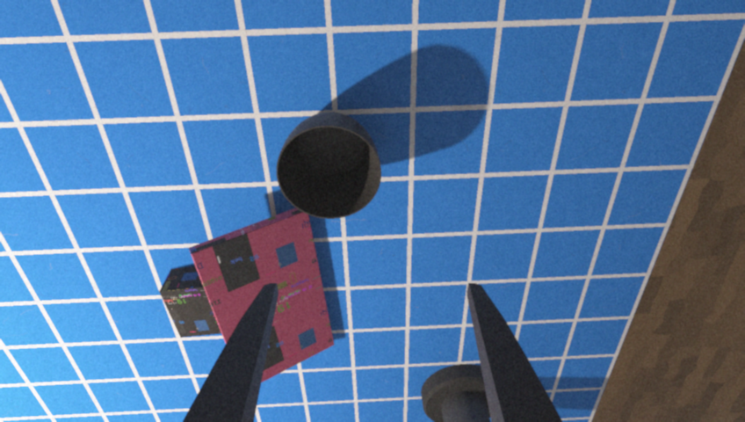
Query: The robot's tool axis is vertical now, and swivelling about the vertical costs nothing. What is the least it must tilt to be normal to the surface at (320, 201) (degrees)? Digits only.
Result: 83
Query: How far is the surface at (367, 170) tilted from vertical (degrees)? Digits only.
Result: 14
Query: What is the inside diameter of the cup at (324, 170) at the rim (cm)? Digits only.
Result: 7
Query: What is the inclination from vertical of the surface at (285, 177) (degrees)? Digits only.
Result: 5
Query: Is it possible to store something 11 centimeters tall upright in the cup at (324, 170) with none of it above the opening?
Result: Nope
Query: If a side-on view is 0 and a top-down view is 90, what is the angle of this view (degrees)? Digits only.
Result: 57
